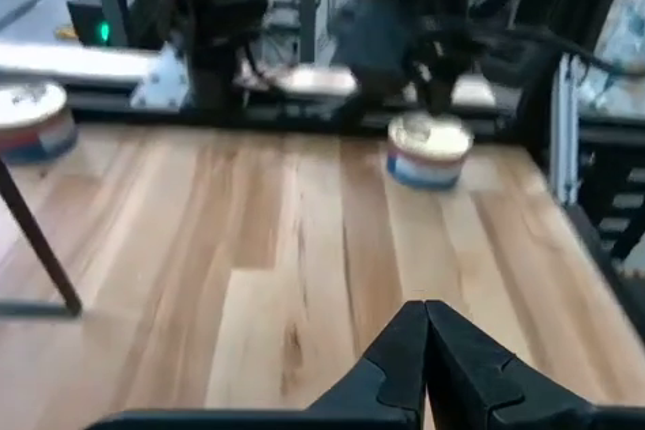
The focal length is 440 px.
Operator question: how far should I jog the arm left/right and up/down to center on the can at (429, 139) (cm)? 3.1 to the right, then 0.4 up
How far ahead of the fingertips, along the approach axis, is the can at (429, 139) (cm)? 36.6
